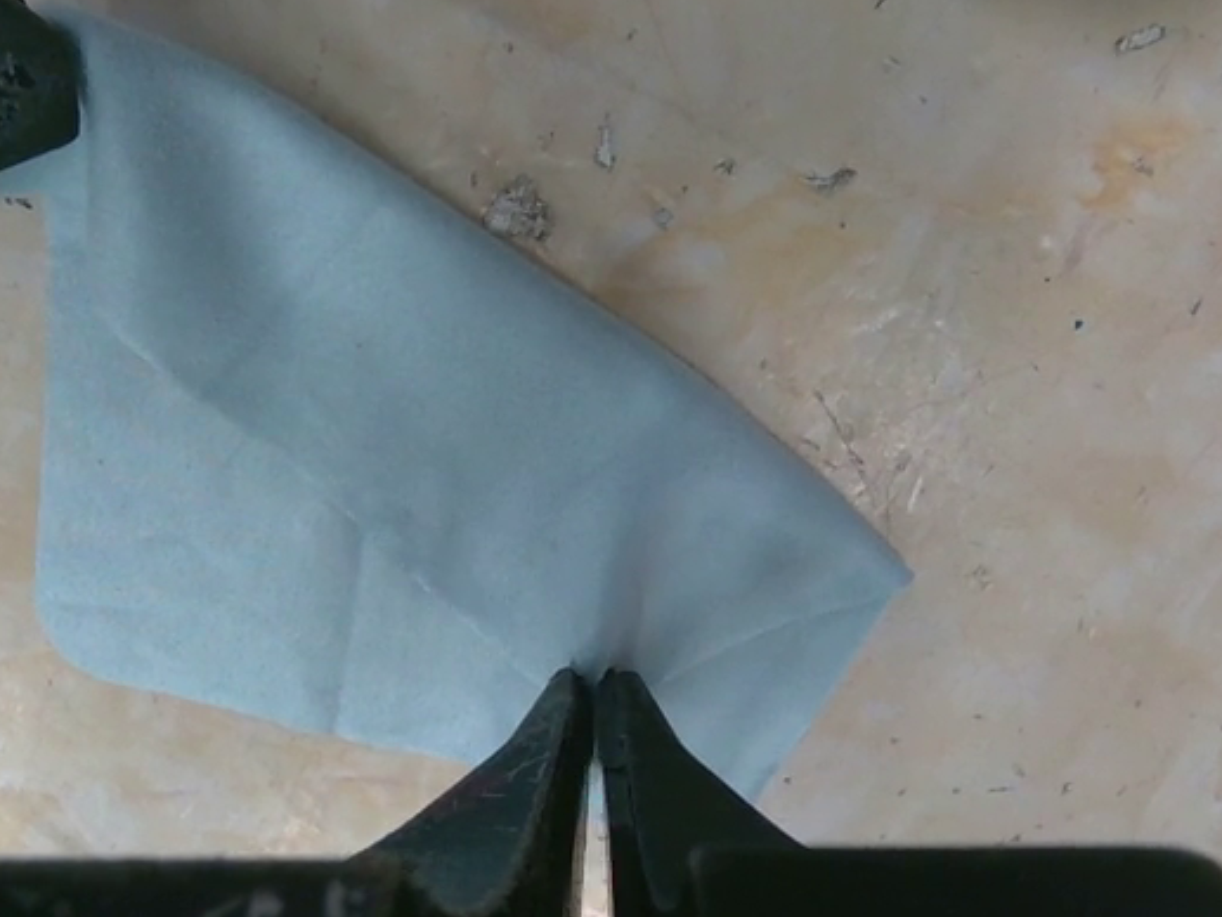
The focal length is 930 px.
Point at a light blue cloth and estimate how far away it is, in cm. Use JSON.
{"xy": [372, 478], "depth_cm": 13.9}
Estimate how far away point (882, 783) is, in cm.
16.0
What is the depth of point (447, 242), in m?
0.127
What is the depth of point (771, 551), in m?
0.141
